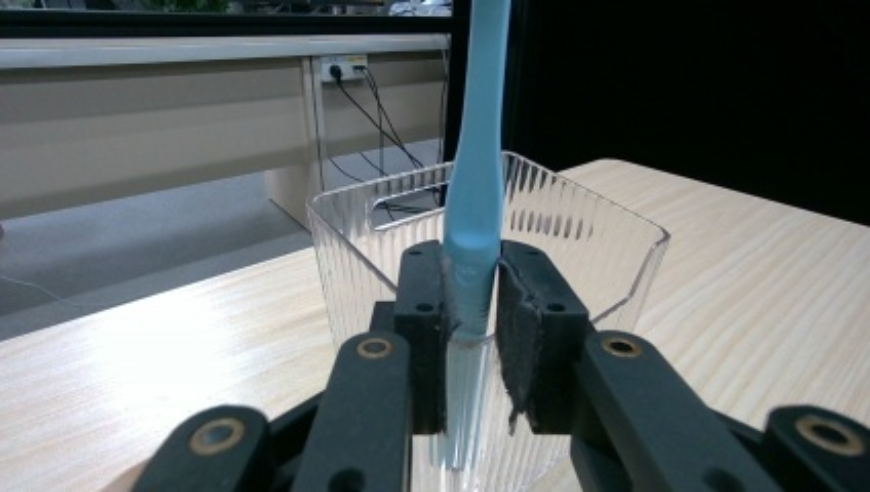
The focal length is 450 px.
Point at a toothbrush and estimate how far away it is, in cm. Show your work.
Pixel: (475, 189)
Edges: (446, 232), (499, 236)
Size in the image = √((499 − 446)² + (236 − 232)²) = 53 px
True size ≈ 1.1 cm
Distance from the camera = focal length × true size / size in the image = 450 × 1.1 / 53 = 9.3 cm
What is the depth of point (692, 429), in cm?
5.3
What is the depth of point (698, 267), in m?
0.355
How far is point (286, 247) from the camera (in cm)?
166.6
